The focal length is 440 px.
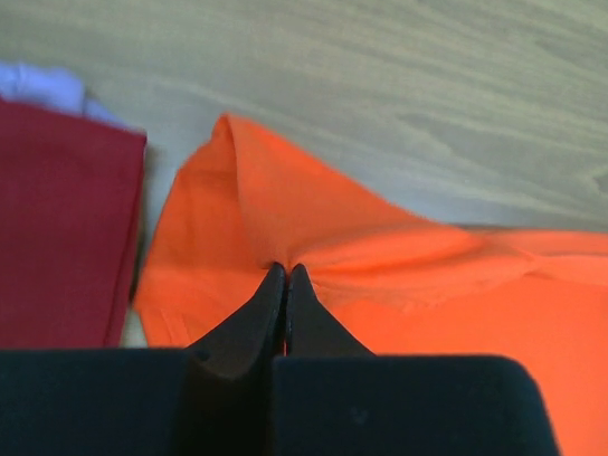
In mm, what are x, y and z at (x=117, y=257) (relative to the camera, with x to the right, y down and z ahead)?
(-100, 16, 236)

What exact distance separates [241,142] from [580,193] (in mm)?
285

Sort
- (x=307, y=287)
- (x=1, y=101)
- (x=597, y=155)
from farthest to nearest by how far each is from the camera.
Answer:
(x=597, y=155) > (x=1, y=101) > (x=307, y=287)

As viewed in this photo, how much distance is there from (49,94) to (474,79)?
28.8 cm

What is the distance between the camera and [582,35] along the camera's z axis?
1.173 ft

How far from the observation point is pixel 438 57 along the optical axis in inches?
12.76

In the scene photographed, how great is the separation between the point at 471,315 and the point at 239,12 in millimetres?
276

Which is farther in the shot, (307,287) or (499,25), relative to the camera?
(499,25)

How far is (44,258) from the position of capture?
0.221 meters

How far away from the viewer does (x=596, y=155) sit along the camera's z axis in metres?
0.364

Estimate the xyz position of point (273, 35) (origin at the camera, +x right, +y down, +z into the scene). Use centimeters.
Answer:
(-2.1, -13.1, 29.3)

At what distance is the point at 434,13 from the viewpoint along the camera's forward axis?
0.322m

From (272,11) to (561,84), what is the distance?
9.58 inches

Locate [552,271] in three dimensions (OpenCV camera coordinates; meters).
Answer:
(0.200, 0.035, 0.350)

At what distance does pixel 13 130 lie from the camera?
21.0 cm

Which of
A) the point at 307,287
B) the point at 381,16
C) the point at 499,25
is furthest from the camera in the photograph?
the point at 499,25

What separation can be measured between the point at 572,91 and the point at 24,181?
0.399 m

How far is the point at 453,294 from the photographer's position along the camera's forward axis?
327mm

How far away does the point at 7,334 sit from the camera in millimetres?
217

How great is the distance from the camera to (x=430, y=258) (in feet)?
1.004

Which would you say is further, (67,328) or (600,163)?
(600,163)

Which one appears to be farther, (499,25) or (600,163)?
(600,163)

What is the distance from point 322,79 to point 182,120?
0.099 m
